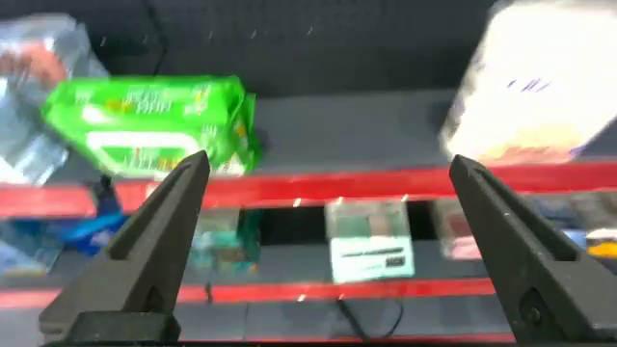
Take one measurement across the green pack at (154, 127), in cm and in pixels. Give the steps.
Real size ~ 19.6 cm
Opposite edges: (55, 129), (254, 126)
Size in the image = sqrt((254 - 55)**2 + (129 - 126)**2) = 199 px
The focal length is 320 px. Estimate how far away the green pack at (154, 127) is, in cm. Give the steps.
Depth = focal length * real size / size in the image = 320 * 19.6 / 199 = 31.5 cm
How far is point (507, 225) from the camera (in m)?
0.10
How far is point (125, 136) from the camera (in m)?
0.31
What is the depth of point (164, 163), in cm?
33.9
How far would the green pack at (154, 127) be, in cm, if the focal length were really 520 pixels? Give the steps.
Depth = focal length * real size / size in the image = 520 * 19.6 / 199 = 51.2 cm
